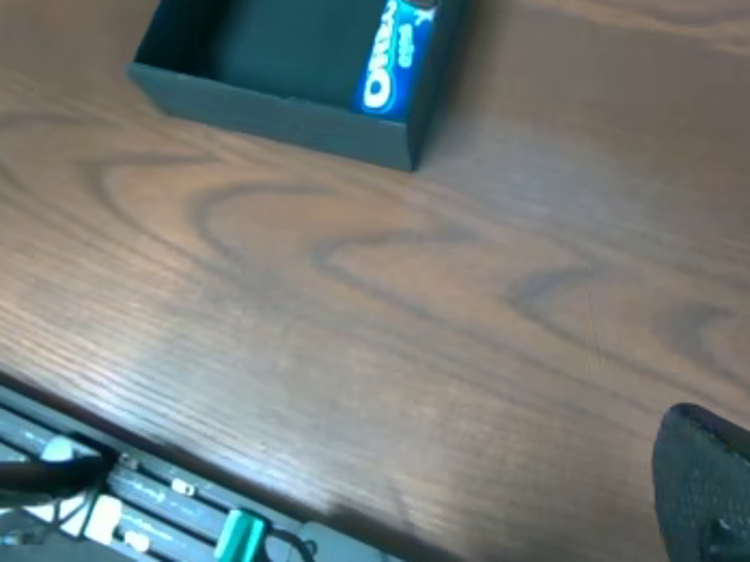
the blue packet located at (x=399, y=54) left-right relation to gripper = Right
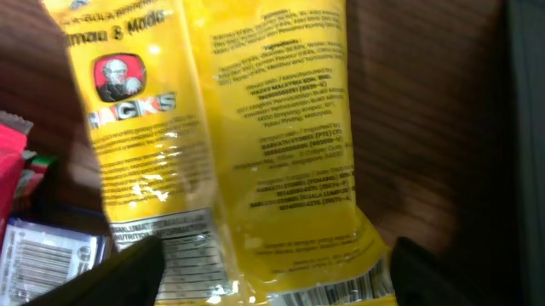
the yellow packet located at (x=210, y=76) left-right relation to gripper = Left
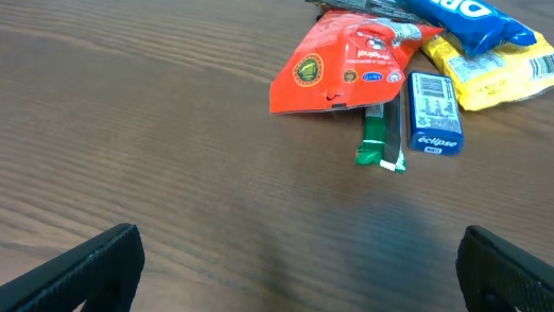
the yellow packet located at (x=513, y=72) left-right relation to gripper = Right
